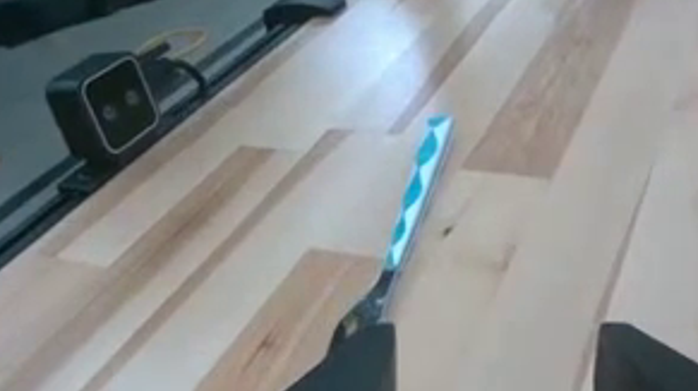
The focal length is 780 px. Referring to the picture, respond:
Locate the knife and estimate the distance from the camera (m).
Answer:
[418, 214], 0.350 m

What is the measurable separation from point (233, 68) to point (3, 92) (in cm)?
220.5

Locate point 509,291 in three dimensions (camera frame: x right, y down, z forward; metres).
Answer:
(0.064, 0.038, 0.304)

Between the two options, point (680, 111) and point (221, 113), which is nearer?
point (680, 111)

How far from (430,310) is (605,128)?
0.518 ft

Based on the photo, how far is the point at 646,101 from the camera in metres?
0.41

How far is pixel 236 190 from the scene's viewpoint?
0.41 m

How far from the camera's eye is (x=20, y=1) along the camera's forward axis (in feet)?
1.36

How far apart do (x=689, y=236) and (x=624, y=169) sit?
6.0cm

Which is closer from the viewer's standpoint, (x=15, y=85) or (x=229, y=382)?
(x=229, y=382)

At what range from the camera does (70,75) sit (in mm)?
423

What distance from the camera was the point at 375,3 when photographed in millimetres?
609

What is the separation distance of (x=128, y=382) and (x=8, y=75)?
2.57 metres

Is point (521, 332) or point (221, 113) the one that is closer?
point (521, 332)

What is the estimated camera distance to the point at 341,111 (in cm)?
46.1

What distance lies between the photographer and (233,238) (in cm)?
36.8

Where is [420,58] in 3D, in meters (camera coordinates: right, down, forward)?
(0.048, -0.088, 0.507)

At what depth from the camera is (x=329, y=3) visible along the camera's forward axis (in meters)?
0.60
